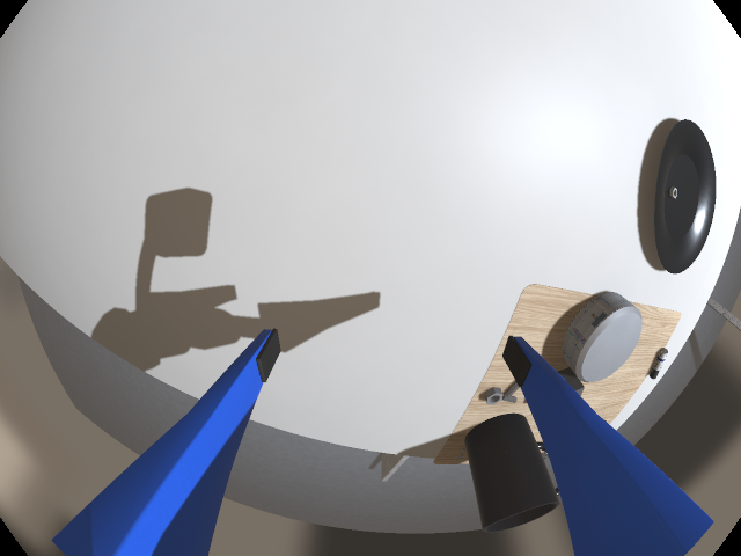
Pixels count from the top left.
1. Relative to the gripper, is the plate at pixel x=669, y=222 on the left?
no
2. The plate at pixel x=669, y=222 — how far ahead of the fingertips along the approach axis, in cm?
It's 7.4 centimeters.
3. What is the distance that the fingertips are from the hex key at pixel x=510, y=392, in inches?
I'd put it at 7.5 inches.
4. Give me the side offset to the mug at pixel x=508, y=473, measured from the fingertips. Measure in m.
0.118 meters right.
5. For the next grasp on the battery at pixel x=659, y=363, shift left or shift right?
Looks like right.
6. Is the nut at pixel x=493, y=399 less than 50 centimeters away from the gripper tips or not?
yes
